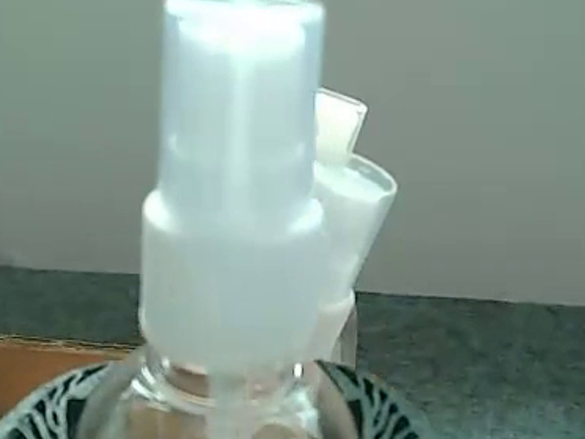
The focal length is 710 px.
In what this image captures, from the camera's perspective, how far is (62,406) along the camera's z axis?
0.334 feet

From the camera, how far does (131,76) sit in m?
0.346

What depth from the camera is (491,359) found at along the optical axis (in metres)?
0.329

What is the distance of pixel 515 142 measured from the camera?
13.76 inches

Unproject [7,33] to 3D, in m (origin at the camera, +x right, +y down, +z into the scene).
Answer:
(-0.139, -0.091, 0.341)

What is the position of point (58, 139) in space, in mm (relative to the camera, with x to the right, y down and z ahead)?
(-121, -42, 362)

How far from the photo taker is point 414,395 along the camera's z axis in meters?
0.301

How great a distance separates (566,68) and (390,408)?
0.272 meters

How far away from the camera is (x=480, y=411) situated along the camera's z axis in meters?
0.295

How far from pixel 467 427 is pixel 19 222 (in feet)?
0.831

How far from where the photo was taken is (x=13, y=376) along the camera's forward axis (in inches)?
9.91

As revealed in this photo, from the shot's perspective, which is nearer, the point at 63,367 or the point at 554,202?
the point at 63,367

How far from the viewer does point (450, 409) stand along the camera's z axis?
294mm

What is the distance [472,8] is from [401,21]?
31 mm

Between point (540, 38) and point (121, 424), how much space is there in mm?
291

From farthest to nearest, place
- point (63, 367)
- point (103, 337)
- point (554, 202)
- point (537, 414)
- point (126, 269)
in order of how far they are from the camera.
point (126, 269)
point (554, 202)
point (103, 337)
point (537, 414)
point (63, 367)

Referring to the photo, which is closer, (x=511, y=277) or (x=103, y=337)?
(x=103, y=337)

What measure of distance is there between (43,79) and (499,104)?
222 millimetres

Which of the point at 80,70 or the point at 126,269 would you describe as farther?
the point at 126,269

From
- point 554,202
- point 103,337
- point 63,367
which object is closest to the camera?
point 63,367

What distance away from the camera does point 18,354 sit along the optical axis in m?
0.249

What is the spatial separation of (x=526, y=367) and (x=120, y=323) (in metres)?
0.189

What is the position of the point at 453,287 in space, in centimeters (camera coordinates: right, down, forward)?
(8.6, 3.6, 38.5)
